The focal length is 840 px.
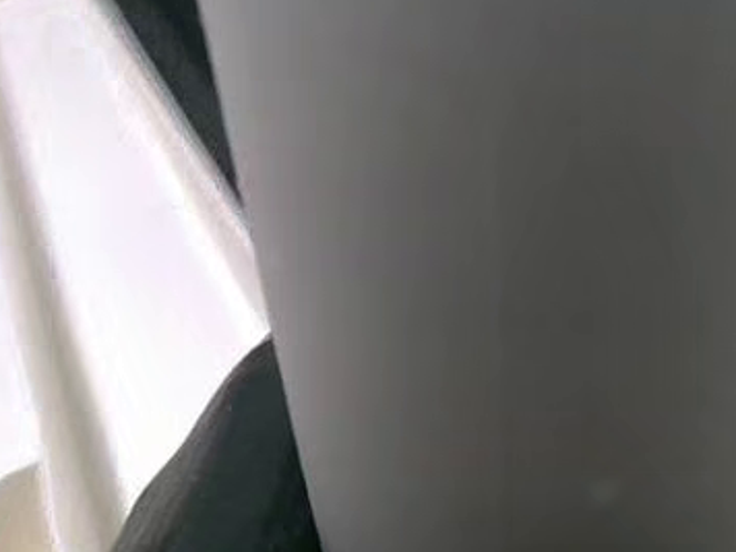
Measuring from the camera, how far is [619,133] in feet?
0.151

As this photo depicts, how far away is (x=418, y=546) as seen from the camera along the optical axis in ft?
0.185

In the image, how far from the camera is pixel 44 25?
1.435 ft

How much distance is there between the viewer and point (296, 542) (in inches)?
2.30

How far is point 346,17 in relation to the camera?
4.7 cm

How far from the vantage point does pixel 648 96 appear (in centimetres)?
4.5

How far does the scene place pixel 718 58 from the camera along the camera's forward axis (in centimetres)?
4.3

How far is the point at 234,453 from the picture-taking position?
0.063 m

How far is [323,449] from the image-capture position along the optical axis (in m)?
0.057
